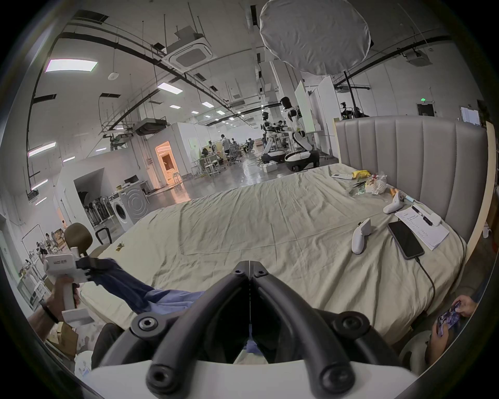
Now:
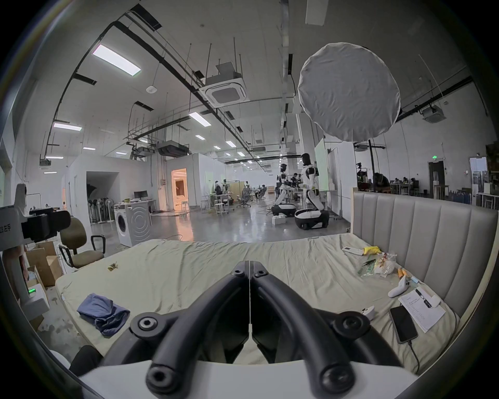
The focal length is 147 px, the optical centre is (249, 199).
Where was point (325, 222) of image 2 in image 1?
[316, 162]
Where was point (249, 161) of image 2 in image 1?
[231, 118]
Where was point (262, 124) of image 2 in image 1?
[236, 79]
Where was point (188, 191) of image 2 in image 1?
[176, 162]
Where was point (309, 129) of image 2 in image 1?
[286, 75]
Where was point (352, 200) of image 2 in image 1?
[335, 131]
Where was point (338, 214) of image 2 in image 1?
[328, 153]
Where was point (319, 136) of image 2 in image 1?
[298, 80]
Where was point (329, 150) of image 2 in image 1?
[309, 92]
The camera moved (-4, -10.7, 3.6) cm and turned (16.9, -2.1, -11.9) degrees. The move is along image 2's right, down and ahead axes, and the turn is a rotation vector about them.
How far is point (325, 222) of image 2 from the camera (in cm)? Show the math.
Match in image 1: (316, 162)
Lens distortion: too large to triangulate
Depth by eye ≈ 272.8 cm
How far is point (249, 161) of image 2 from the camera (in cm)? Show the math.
Match in image 1: (231, 118)
Lens distortion: too large to triangulate
Depth by eye ≈ 770.4 cm
